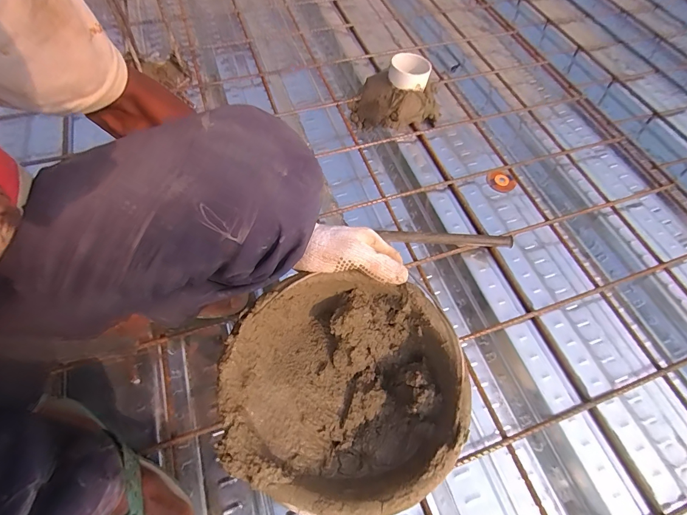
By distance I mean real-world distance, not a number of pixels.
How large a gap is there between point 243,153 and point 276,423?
0.29 metres

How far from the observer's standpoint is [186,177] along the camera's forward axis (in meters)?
0.23

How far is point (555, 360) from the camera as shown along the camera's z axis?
562 mm

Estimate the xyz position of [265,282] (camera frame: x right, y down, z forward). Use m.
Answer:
(-0.068, 0.022, 0.309)

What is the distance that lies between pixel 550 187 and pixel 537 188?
25 millimetres

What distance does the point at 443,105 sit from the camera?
91.2cm

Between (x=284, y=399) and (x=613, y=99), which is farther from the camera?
(x=613, y=99)

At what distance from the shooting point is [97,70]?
11.83 inches

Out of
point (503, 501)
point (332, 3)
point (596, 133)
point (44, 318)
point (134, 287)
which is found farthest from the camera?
point (332, 3)

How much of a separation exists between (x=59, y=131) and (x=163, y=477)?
0.78m

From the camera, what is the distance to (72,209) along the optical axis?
0.28m

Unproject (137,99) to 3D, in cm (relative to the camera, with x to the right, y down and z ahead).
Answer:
(-21.1, -16.1, 36.0)

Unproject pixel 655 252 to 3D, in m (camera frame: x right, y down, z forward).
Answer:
(0.586, -0.009, 0.666)

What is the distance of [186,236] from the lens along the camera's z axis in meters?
0.25

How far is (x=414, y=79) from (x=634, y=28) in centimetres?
88.7

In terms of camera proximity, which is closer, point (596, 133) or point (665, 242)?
point (665, 242)

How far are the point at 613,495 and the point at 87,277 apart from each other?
26.43 inches

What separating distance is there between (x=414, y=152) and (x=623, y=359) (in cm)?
55.0

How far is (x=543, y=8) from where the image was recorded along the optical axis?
1.07m

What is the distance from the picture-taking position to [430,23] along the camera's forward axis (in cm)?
106.9

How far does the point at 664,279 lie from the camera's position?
65.3cm

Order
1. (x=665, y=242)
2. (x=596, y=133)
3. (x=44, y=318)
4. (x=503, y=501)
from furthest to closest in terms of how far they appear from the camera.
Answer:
(x=596, y=133) → (x=665, y=242) → (x=503, y=501) → (x=44, y=318)
